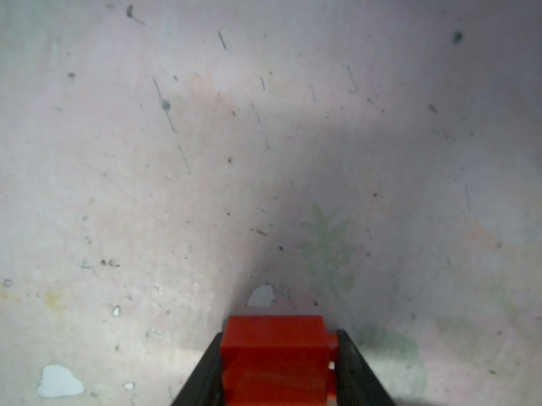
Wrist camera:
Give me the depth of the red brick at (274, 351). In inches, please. ~3.0 in
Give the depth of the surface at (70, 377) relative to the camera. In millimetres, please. ~102 mm
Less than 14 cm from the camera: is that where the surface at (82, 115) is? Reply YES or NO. YES
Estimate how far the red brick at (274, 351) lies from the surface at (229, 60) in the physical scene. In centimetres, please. ~9.1 cm
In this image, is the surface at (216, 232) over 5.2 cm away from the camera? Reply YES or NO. YES
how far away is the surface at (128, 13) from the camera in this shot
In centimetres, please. ~7.4 cm
